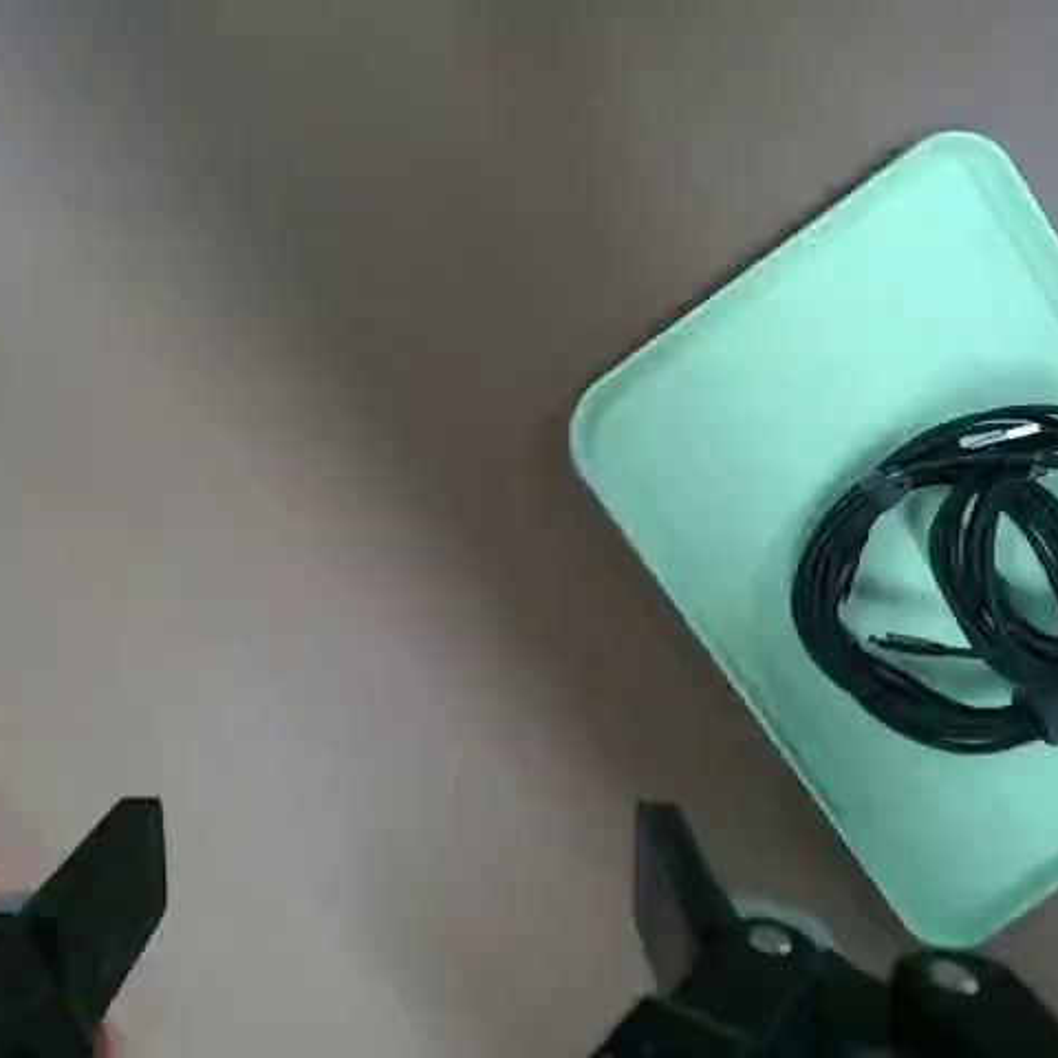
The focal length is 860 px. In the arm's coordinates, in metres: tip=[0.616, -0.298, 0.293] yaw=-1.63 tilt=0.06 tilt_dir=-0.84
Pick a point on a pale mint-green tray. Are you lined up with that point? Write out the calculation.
Pale mint-green tray: pixel (926, 303)
Where the gripper would land: (419, 591)
Gap right in the picture ≈ 0.260 m
Gap up in the picture ≈ 0.148 m
Picture right, in the arm's axes = (cos(yaw), sin(yaw)) = (cos(-1.63), sin(-1.63)) = (-0.059, -0.998)
Picture up, in the arm's axes = (-sin(yaw), cos(yaw)) = (0.998, -0.059)
Move = gap right × picture right + gap up × picture up = 0.260 × (-0.059, -0.998) + 0.148 × (0.998, -0.059) = (0.132, -0.268) m
Target = tip + move = (0.616, -0.298) + (0.132, -0.268) = (0.748, -0.566) m
Length of the move = √(0.132² + (-0.268)²) = 0.299 m
Lined up (within 0.02 m)? 0.299 ≥ 0.02, so no
